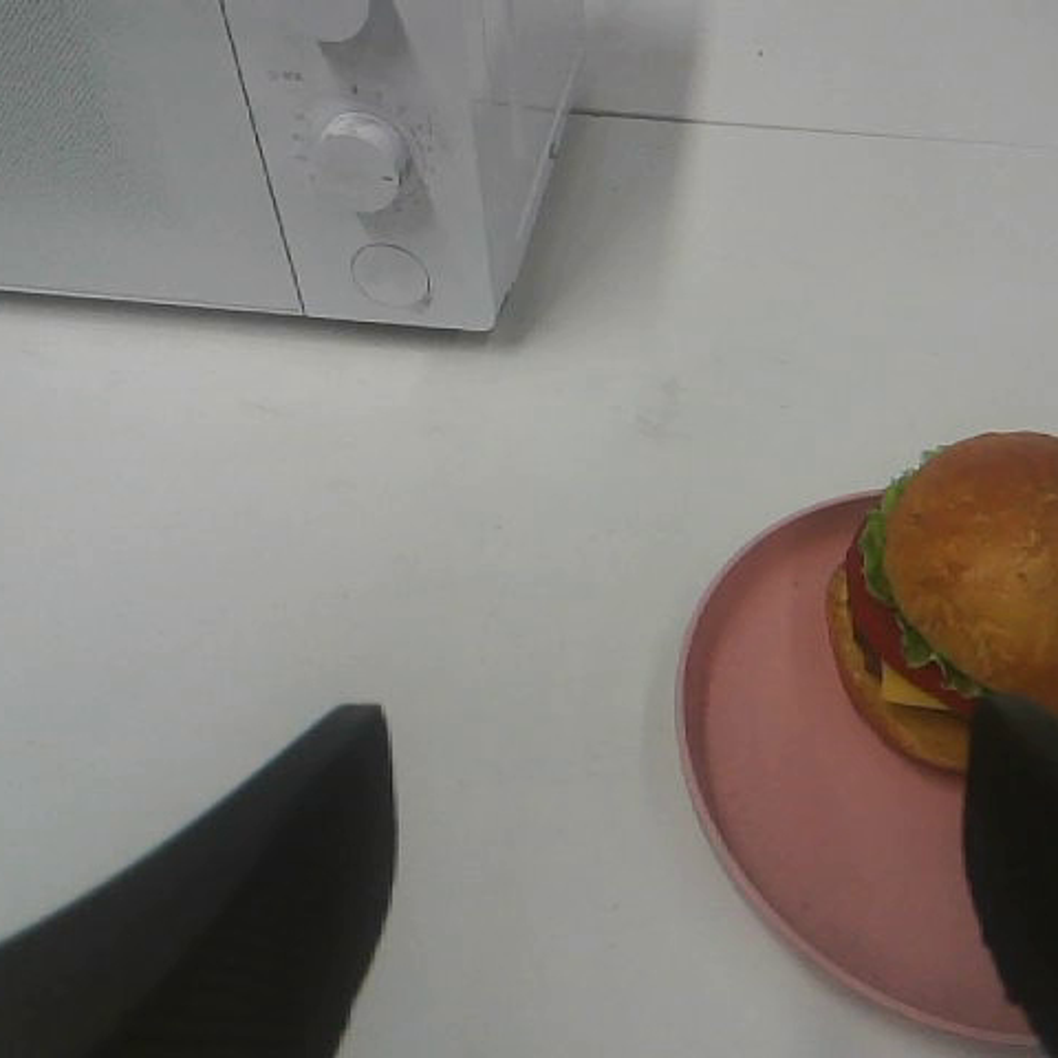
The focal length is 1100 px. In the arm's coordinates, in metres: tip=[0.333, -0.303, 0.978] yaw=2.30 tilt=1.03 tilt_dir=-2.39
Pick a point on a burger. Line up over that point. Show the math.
Burger: at (1026, 598)
Spot straight below the gripper: below the picture
Error right in the picture ≈ 0.105 m
Error up in the picture ≈ 0.128 m
Picture right, in the arm's axes = (cos(yaw), sin(yaw)) = (cos(2.30), sin(2.30)) = (-0.666, 0.746)
Picture up, in the arm's axes = (-sin(yaw), cos(yaw)) = (-0.746, -0.666)
Move = error right × picture right + error up × picture up = 0.105 × (-0.666, 0.746) + 0.128 × (-0.746, -0.666) = (-0.165, -0.007) m
Target = tip + move = (0.333, -0.303) + (-0.165, -0.007) = (0.168, -0.310) m
Distance to move = √((-0.165)² + (-0.007)²) = 0.165 m
Already lined up (within 0.02 m)? 0.165 ≥ 0.02, so no
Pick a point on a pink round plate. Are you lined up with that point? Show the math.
Pink round plate: at (807, 772)
Spot straight below the gripper: below the picture
Error right in the picture ≈ 0.046 m
Error up in the picture ≈ 0.108 m
Picture right, in the arm's axes = (cos(yaw), sin(yaw)) = (cos(2.30), sin(2.30)) = (-0.666, 0.746)
Picture up, in the arm's axes = (-sin(yaw), cos(yaw)) = (-0.746, -0.666)
Move = error right × picture right + error up × picture up = 0.046 × (-0.666, 0.746) + 0.108 × (-0.746, -0.666) = (-0.111, -0.038) m
Target = tip + move = (0.333, -0.303) + (-0.111, -0.038) = (0.222, -0.341) m
Distance to move = √((-0.111)² + (-0.038)²) = 0.117 m
Lined up (within 0.02 m)? 0.117 ≥ 0.02, so no
